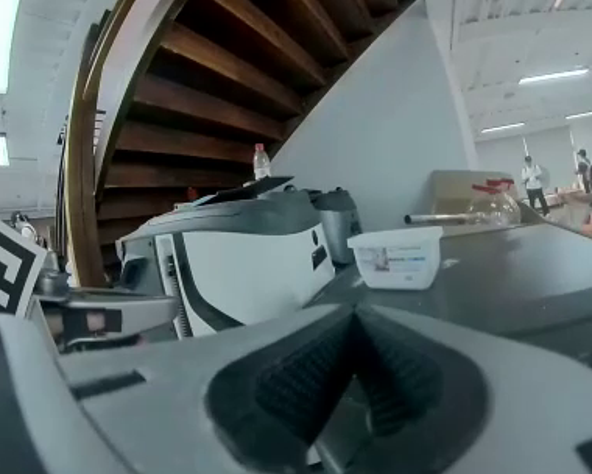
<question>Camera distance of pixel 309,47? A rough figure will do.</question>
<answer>It's 1.2 meters away.</answer>
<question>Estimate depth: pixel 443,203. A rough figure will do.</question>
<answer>Somewhere near 1.3 meters.</answer>
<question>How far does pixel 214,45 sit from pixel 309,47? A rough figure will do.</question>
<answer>It's about 0.6 meters.</answer>
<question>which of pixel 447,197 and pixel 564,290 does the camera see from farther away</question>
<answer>Pixel 447,197 is more distant.</answer>
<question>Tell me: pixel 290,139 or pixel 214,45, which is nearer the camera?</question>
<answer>Going with pixel 214,45.</answer>
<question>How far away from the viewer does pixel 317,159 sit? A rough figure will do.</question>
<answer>1.7 meters.</answer>
